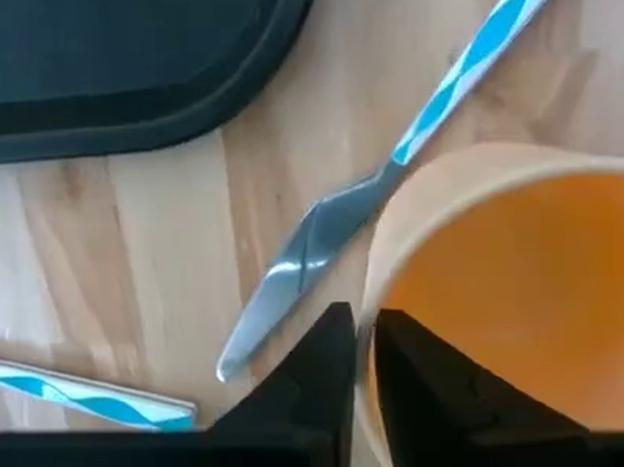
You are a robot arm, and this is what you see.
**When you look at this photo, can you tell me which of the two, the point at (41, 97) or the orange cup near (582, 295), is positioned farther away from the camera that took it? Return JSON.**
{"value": "point at (41, 97)"}

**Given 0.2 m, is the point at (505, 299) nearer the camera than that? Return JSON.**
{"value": true}

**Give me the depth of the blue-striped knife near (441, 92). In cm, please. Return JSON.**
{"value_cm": 16.9}

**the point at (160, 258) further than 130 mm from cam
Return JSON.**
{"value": true}

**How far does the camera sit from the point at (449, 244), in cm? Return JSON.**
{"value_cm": 17.5}

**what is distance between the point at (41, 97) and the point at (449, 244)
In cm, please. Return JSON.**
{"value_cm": 15.7}

